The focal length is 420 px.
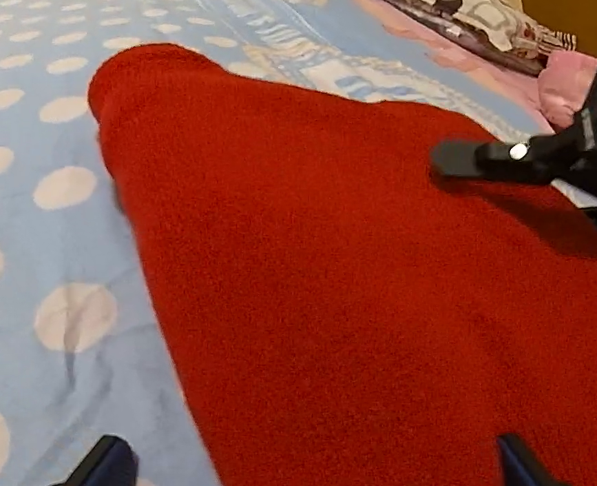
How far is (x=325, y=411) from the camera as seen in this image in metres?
0.100

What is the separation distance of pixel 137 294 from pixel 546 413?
14.7cm

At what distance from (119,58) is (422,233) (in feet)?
0.527

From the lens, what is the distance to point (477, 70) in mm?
598

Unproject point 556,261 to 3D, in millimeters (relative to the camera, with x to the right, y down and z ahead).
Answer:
(110, 4, 157)

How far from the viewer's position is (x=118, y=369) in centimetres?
12.2

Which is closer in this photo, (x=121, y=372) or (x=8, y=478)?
(x=8, y=478)

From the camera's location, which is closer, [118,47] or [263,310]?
[263,310]

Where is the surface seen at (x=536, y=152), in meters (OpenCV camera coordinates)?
(0.097, -0.041, 0.152)

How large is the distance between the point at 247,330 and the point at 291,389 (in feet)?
0.067

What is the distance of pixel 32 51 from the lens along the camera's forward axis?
27.5 centimetres

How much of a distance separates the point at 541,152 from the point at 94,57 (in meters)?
0.302

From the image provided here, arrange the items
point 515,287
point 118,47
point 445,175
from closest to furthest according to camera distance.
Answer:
point 515,287, point 445,175, point 118,47

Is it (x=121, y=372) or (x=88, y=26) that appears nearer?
(x=121, y=372)

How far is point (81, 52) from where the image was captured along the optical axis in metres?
0.283

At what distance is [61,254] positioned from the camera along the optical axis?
148mm

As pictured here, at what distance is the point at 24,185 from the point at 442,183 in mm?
191

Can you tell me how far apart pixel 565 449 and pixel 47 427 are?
16.3cm

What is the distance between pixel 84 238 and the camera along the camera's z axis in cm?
15.6

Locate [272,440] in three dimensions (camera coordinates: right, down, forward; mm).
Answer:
(-7, 49, 96)

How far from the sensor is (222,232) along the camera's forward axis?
12.8cm

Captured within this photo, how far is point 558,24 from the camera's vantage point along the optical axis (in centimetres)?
89.8

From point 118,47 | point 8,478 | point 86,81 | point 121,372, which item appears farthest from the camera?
point 118,47
